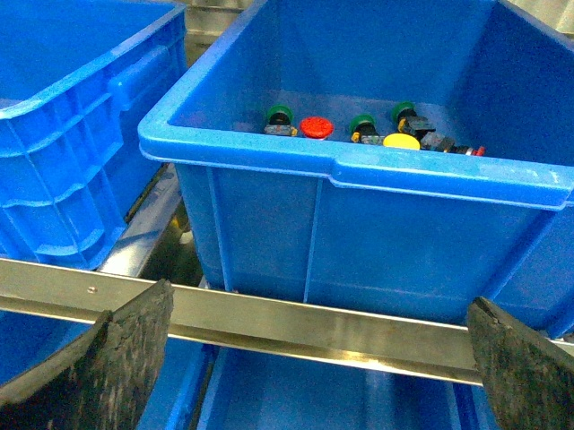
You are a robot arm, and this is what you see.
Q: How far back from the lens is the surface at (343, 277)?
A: It's 26.8 centimetres away.
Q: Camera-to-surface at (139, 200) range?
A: Around 38.8 centimetres.
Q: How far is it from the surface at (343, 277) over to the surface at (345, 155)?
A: Around 11.4 centimetres.
